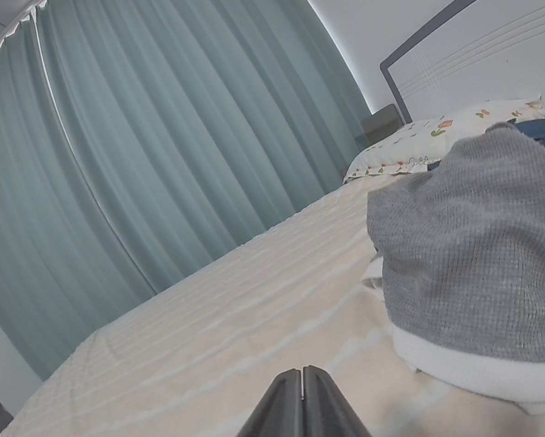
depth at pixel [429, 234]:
139 millimeters
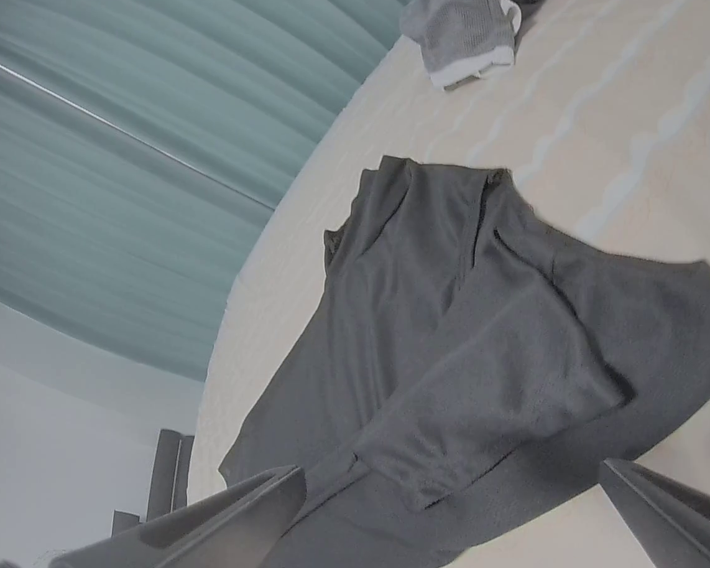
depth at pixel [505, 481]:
122 millimeters
